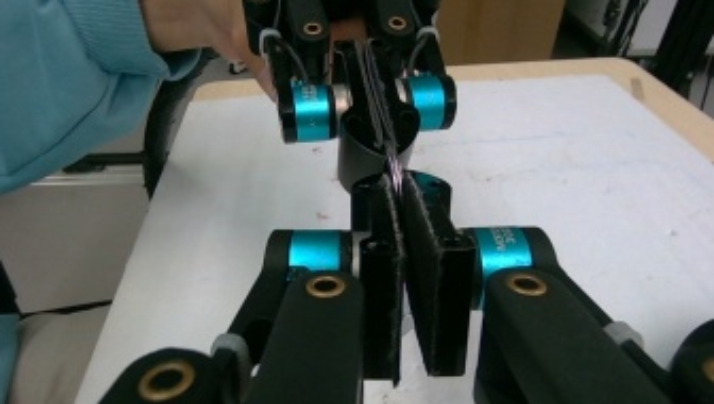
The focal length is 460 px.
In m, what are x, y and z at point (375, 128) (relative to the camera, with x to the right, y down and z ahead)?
(0.004, -0.017, 0.110)

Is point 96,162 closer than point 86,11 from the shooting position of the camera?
No

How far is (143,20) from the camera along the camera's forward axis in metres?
0.243

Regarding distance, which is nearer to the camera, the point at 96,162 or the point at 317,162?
the point at 317,162

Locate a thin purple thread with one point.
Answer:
(394, 166)

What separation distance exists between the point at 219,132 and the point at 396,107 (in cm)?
40.1

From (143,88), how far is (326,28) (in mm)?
210

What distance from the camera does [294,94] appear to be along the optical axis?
119mm

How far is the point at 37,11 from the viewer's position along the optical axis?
247mm

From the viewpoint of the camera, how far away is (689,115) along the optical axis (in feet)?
1.745

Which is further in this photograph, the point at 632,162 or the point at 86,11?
the point at 632,162

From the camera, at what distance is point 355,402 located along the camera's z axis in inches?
1.88

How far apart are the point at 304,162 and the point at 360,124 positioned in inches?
12.84

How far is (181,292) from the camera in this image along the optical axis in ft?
1.044

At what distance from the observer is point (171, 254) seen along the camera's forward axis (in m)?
0.346

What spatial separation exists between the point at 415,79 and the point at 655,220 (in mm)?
330

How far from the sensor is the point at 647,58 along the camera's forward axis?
6.052ft

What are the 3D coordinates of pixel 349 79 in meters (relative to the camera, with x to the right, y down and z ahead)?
(-0.002, -0.031, 0.117)
